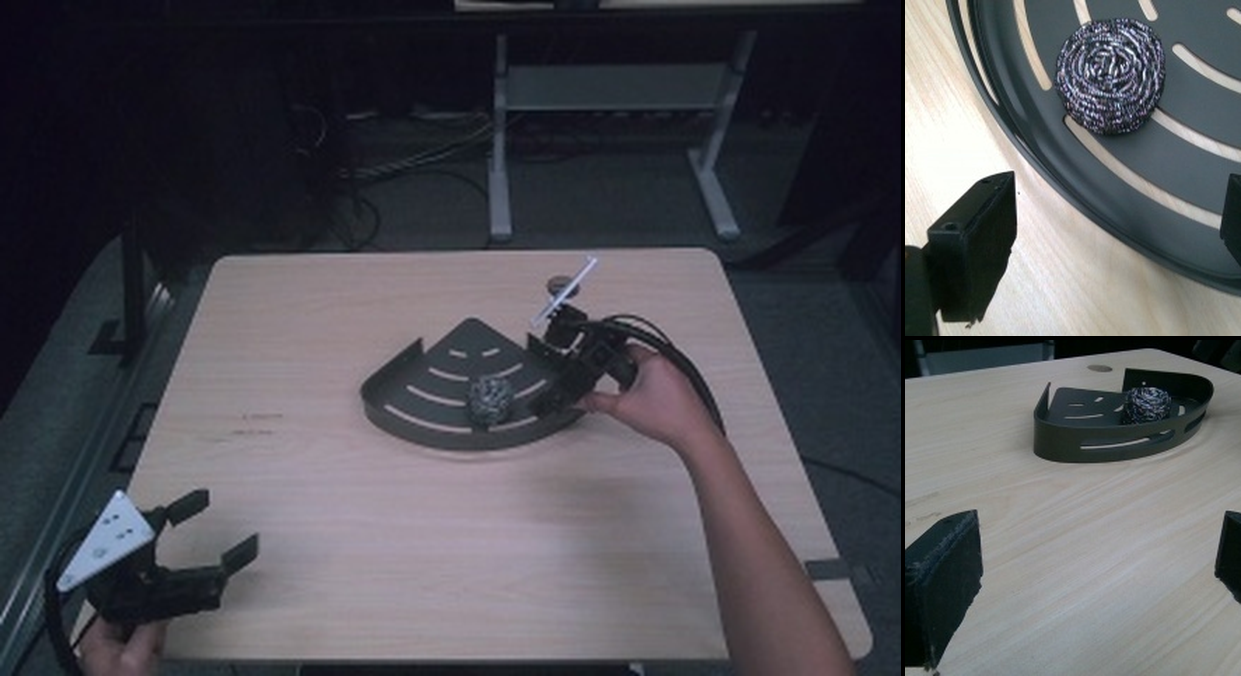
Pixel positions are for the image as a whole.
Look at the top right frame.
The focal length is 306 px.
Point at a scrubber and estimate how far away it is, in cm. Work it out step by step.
Pixel: (1111, 75)
Opposite edges: (1110, 20), (1110, 133)
Apparent size = 133 - 20 = 113 px
Actual size: about 5.8 cm
Distance = focal length * actual size / apparent size = 306 * 5.8 / 113 = 15.7 cm
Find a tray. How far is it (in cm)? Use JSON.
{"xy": [1213, 111], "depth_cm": 18.1}
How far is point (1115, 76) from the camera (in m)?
0.148
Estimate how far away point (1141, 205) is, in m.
0.177
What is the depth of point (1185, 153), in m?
0.179
